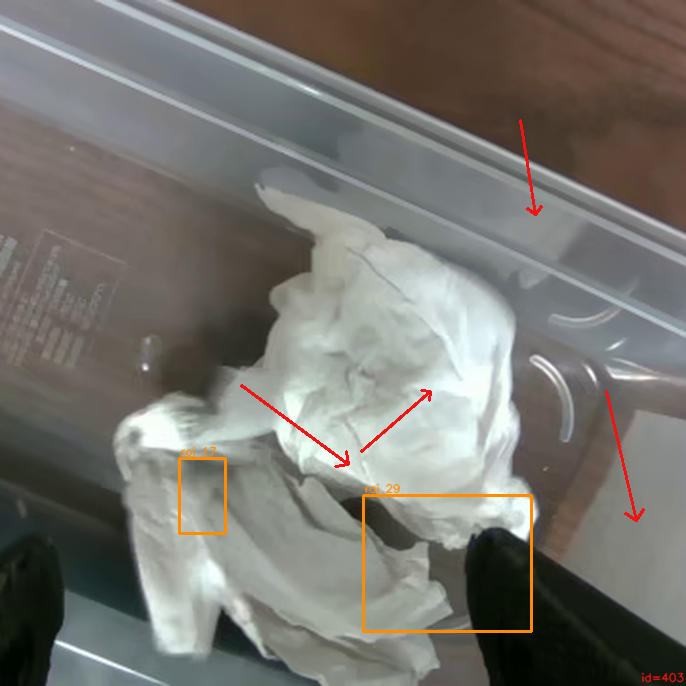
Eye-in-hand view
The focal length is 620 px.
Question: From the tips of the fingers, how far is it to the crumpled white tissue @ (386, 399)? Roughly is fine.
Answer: approx. 8 cm

